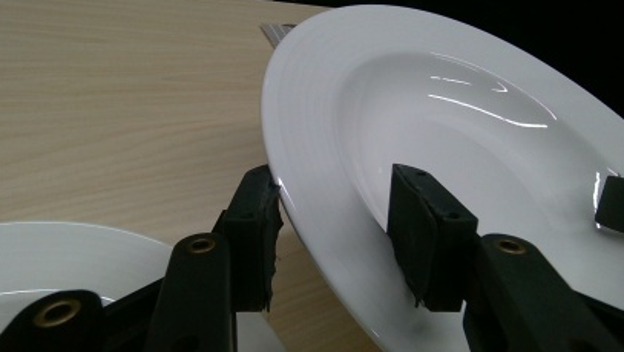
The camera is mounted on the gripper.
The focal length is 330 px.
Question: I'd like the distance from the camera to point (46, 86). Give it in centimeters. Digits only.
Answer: 23.8

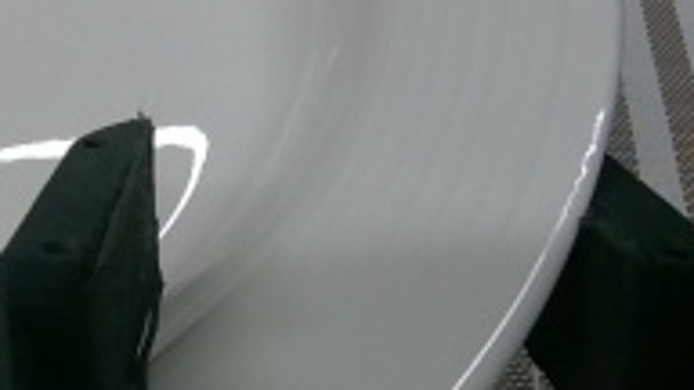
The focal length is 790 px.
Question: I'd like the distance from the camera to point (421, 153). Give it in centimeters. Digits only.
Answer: 8.4

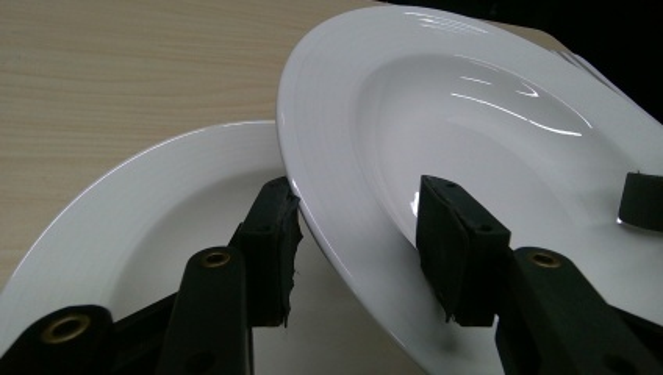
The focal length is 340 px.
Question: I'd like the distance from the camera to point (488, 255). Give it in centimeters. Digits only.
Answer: 7.2

